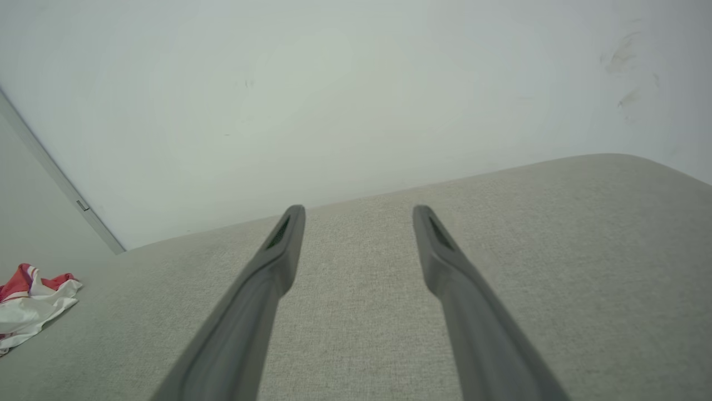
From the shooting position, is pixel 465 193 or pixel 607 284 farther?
pixel 465 193

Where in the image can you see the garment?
(30, 303)

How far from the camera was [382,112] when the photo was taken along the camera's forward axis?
58.8cm

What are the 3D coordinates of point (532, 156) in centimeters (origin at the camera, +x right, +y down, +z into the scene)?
(39.0, -9.2, 59.2)

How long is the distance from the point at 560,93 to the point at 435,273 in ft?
2.077

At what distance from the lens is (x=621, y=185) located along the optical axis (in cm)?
33.1

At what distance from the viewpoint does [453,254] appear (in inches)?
3.21

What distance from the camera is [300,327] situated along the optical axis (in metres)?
0.271

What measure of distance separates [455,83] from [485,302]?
1.868 ft

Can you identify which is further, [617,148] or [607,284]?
[617,148]

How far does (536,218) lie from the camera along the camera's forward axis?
0.316 meters

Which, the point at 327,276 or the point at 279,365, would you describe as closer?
the point at 279,365

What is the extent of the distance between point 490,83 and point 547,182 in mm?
262

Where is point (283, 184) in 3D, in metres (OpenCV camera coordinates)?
(-0.183, -0.036, 0.698)

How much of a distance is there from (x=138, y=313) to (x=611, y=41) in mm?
903

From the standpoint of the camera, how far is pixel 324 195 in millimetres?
698

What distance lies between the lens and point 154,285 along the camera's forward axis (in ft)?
1.378

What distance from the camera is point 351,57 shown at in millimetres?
547
